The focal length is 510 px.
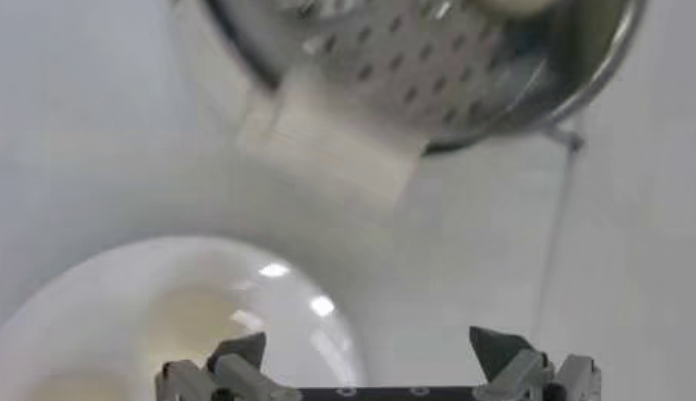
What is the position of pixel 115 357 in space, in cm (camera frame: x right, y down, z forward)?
(-18.0, 12.2, 38.3)

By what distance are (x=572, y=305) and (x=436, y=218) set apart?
0.177 metres

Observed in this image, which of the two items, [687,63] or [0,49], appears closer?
[0,49]

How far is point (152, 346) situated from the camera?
0.393 meters

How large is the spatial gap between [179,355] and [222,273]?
7.6 centimetres

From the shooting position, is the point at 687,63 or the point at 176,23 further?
the point at 687,63

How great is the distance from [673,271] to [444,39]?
43.5 centimetres

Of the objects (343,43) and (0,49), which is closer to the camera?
(343,43)

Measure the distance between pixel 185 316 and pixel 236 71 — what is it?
0.209 m

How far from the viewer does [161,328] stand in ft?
1.299

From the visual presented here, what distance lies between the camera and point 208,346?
41.0 centimetres

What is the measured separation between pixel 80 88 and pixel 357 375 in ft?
1.070

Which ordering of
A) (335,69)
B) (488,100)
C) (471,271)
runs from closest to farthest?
(335,69) → (488,100) → (471,271)

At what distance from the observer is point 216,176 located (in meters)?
0.425

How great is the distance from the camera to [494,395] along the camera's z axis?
154 mm

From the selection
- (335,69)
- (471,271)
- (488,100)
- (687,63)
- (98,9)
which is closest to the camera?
(335,69)

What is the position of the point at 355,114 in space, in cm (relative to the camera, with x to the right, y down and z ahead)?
(0.4, -4.3, 25.9)

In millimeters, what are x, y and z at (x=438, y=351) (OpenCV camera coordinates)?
(91, 152, 501)

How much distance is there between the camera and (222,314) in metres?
0.414

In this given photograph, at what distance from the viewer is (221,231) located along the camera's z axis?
423mm

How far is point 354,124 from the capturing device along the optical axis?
0.260 meters

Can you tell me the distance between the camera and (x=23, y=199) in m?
0.369

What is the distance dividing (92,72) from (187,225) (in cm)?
13.8
